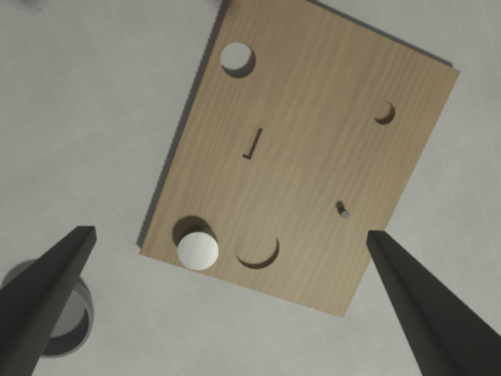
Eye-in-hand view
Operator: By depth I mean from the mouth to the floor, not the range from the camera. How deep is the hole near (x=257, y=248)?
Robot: Roughly 0.005 m
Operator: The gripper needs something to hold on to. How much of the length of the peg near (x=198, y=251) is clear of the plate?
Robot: Roughly 0.013 m
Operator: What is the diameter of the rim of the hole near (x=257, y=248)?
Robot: Roughly 0.030 m
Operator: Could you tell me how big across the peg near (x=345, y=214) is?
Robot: Roughly 0.005 m
